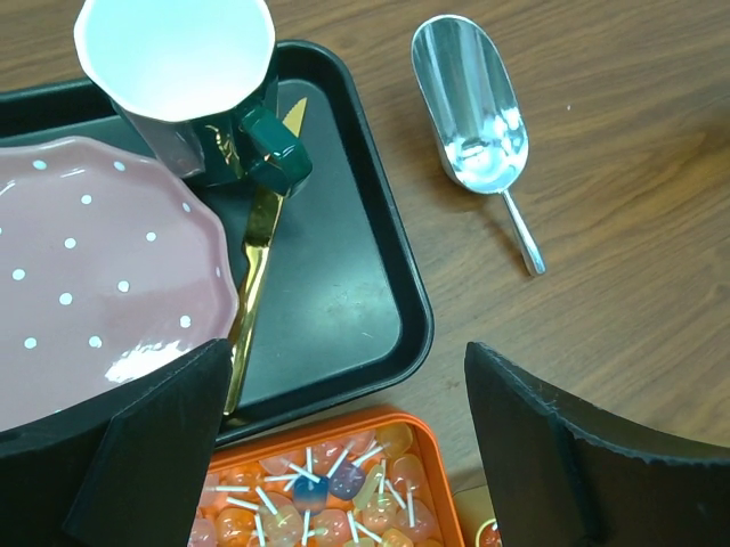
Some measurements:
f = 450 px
Ignoring left-right and up-down, how far ahead of the fingers along the gripper's pointing direction is the black tray seen at (346, 325)? Use a full sentence.
Answer:
Only counting the approach direction, the black tray seen at (346, 325) is forward of the fingertip plane by 92 millimeters.
Find the left/right offset of the black tray seen at (346, 325) relative to the tips of the gripper. Use a full sentence.
Answer:
The off-center distance of the black tray seen at (346, 325) from the gripper centerline is 8 millimeters to the left.
